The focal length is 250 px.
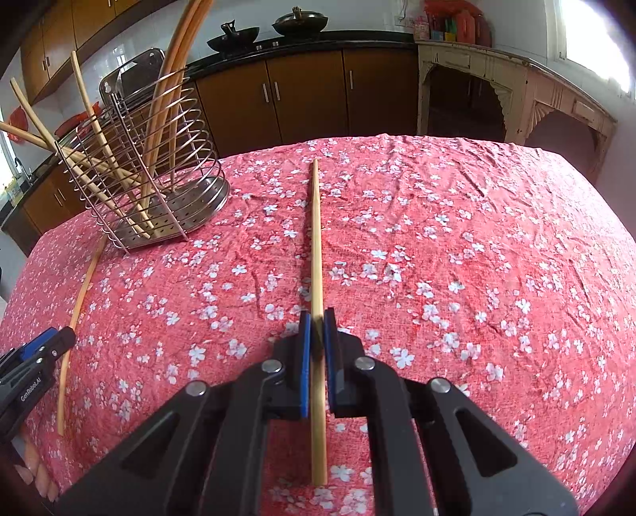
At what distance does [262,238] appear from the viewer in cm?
17.6

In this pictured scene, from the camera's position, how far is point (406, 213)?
0.18 metres

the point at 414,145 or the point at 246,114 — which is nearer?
the point at 414,145

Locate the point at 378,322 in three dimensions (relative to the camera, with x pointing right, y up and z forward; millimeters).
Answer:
(33, -34, 125)

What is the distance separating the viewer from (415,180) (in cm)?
20.6

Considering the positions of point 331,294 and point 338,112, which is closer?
point 331,294

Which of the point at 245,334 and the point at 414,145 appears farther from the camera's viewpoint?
the point at 414,145

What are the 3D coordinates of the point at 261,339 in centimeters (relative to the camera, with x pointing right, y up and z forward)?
(-3.0, -4.3, 12.5)

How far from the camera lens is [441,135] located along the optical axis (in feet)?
3.10

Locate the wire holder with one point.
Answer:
(151, 179)

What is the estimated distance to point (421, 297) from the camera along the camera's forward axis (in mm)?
130

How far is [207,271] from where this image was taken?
16.1 centimetres

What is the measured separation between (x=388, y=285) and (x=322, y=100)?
4.031 ft

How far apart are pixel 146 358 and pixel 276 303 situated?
0.10 meters

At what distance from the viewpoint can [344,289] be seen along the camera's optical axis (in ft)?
0.46

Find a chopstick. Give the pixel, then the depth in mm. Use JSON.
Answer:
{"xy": [317, 246], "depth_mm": 157}

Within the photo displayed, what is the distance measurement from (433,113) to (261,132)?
88.1 cm

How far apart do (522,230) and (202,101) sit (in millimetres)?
1352

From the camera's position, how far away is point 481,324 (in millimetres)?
113
